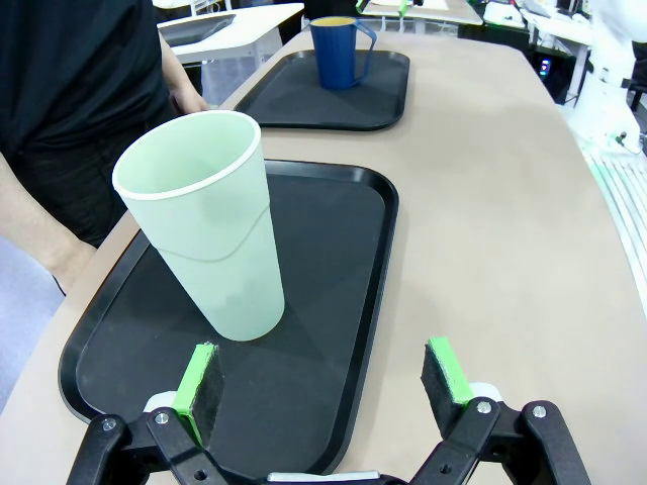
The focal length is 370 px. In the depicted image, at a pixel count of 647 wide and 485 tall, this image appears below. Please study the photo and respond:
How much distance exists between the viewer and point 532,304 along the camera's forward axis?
28.5cm

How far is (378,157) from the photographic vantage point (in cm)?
44.5

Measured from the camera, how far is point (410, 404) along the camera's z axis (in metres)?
0.24

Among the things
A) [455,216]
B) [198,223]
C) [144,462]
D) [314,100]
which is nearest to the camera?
[144,462]

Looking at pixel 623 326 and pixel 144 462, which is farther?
pixel 623 326

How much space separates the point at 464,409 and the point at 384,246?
24.2cm

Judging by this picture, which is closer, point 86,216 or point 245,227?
point 245,227

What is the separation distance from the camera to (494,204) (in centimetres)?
37.3

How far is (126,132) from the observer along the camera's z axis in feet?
1.55

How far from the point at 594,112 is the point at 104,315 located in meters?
0.98

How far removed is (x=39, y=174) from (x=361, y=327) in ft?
1.51

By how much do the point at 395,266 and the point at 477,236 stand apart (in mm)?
94

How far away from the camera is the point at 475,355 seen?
262mm

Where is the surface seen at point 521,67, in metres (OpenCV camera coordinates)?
(0.446, -0.409, 0.666)

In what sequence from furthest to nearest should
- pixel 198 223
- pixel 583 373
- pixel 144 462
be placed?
pixel 583 373 → pixel 198 223 → pixel 144 462

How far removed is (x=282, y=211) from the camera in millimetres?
386

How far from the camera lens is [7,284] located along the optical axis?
5.026ft

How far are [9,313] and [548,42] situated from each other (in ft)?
12.08

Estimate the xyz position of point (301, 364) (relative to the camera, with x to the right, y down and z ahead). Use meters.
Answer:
(-0.016, 0.088, 0.268)

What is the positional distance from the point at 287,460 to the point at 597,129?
895 millimetres

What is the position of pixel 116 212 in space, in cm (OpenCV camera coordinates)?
(-31.6, -5.6, 49.9)

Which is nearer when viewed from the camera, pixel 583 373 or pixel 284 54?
pixel 583 373

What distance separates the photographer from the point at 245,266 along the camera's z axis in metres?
0.22
